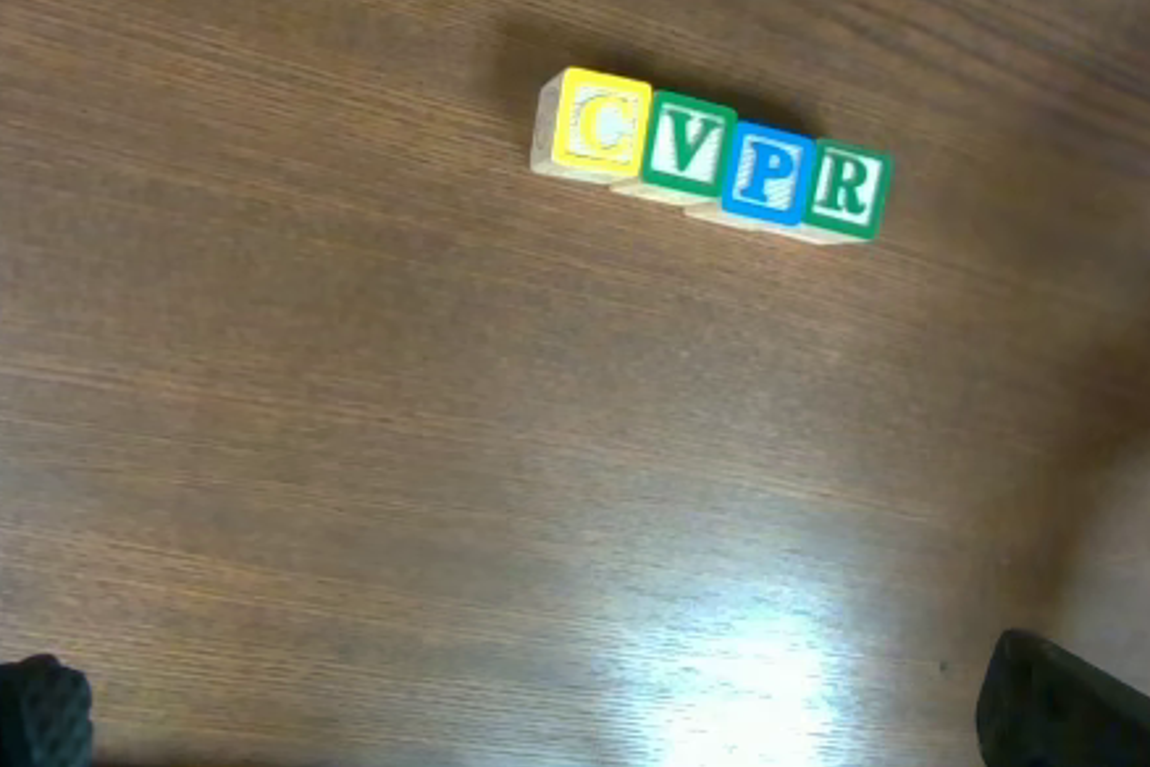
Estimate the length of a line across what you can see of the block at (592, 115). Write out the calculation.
Physical size ≈ 3.3 cm
Edges: (582, 180), (599, 74)
Size in the image = √((599 − 582)² + (180 − 74)²) = 107 px
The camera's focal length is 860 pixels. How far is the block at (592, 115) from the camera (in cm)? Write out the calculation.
Depth = focal length × physical size ÷ size in the image = 860 × 3.3 ÷ 107 = 26.5 cm
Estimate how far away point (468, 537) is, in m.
0.314
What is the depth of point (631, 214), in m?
0.309
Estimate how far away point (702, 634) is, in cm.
34.2
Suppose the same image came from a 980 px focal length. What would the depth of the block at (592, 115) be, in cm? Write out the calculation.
Depth = focal length × physical size ÷ size in the image = 980 × 3.3 ÷ 107 = 30.2 cm
